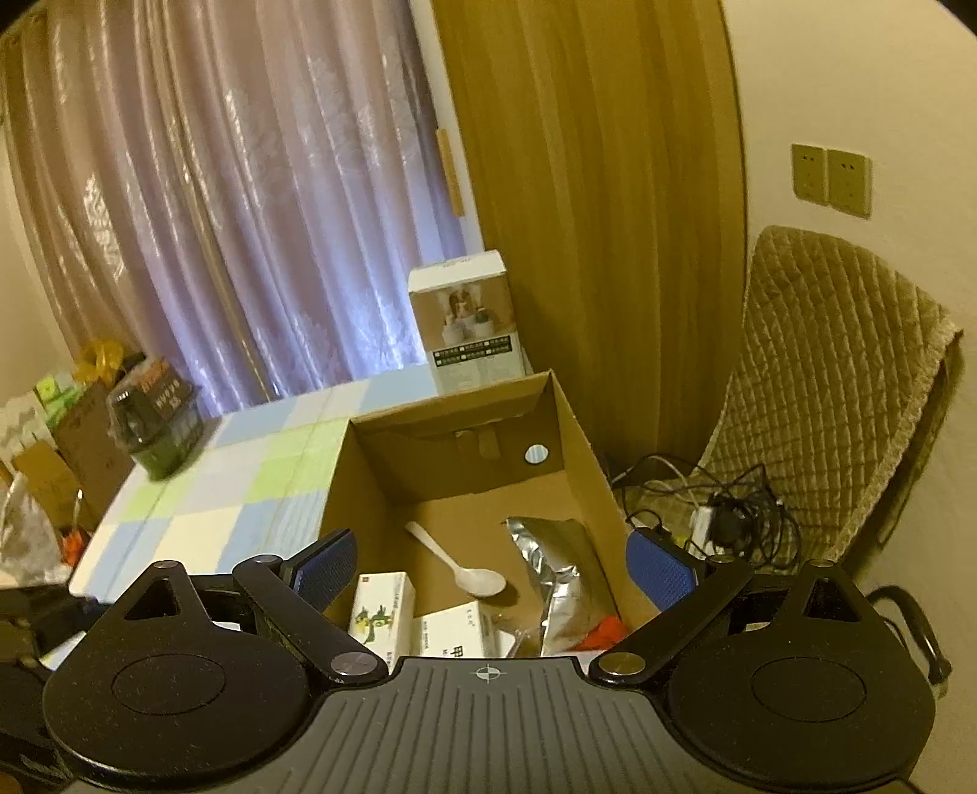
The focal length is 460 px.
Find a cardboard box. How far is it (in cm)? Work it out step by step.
Location: (459, 298)
Endpoints: (420, 334), (513, 312)
Size in pixels = √((513 - 420)² + (334 - 312)²) = 96 px
Physical size ≈ 12.9 cm
Distance from the camera = focal length · physical size / size in pixels = 460 · 12.9 / 96 = 61.8 cm
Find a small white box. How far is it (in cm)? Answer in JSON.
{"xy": [381, 615], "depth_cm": 30.2}
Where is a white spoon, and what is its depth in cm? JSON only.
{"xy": [480, 582], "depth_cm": 39.6}
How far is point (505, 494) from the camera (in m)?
0.503
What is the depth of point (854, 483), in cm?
47.0
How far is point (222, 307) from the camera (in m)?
1.436
